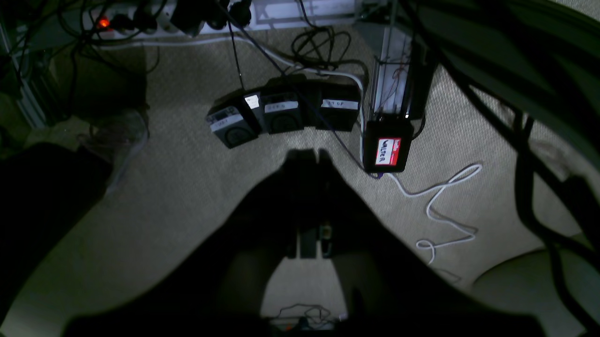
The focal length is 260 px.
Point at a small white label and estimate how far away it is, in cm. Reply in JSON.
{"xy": [284, 106], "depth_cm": 61.4}
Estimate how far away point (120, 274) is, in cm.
114.9
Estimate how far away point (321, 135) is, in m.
0.715
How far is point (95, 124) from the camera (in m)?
0.675
